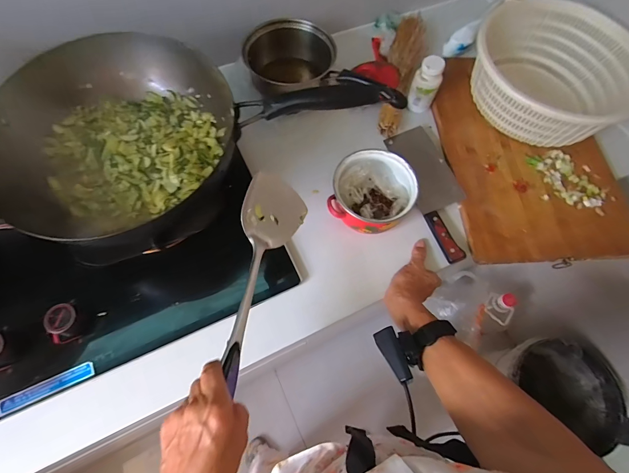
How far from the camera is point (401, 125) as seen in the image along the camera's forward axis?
0.654m

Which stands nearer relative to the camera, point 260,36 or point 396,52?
point 260,36

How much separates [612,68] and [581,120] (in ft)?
0.905

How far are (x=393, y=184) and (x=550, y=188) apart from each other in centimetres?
29.8

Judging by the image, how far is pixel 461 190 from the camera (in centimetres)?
59.1

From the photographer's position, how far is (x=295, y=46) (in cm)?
66.4

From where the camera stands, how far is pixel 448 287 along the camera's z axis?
132.8 cm

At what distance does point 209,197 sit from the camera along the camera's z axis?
51.2 centimetres

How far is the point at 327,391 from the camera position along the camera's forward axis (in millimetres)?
1223

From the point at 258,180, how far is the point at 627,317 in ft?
3.449

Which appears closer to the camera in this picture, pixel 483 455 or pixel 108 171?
pixel 483 455

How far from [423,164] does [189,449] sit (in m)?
0.573

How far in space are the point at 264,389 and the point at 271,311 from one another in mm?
679

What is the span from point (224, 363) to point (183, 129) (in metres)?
0.360

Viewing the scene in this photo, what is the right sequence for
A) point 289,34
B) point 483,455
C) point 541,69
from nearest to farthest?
point 483,455, point 289,34, point 541,69

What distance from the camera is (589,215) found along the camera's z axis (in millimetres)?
577

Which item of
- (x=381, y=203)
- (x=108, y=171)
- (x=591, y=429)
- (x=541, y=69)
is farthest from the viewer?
(x=591, y=429)

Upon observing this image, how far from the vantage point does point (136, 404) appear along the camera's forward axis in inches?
26.13

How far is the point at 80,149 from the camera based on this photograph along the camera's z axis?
1.643 ft

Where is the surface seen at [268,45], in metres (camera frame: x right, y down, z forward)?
(-0.087, -0.360, 0.618)

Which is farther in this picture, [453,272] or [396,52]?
[453,272]

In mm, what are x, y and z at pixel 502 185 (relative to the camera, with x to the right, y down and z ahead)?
(352, -94, 599)

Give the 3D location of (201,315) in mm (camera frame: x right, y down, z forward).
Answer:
(-173, 122, 498)
